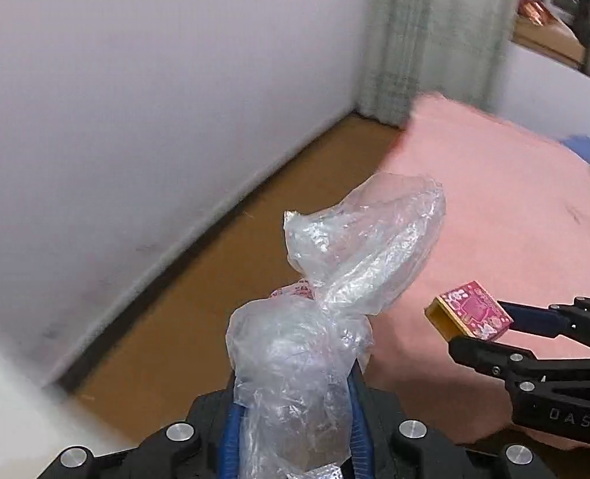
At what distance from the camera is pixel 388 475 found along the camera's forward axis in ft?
0.210

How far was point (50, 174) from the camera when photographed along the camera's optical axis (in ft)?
1.898

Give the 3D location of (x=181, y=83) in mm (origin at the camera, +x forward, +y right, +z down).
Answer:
(858, -298, -422)

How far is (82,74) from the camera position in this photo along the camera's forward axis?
1.840 feet

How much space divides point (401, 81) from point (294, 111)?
1346 millimetres

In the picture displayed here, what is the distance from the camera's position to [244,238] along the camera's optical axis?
133.9 centimetres

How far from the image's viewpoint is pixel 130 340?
3.007 ft

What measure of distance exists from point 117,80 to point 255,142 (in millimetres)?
761

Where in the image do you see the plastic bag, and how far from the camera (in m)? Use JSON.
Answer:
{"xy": [314, 340], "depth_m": 0.109}

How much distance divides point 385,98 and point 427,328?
251.3 cm

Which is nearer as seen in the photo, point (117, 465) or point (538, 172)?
point (117, 465)

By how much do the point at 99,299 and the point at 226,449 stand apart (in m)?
0.893

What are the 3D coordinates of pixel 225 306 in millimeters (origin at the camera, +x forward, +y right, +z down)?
(1062, -211, 201)

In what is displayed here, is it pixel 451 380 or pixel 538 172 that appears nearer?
pixel 451 380

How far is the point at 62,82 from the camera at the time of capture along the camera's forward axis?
524 millimetres

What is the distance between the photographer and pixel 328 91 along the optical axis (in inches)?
78.90

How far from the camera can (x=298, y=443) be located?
9.5 cm

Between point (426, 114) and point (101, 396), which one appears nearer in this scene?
point (101, 396)
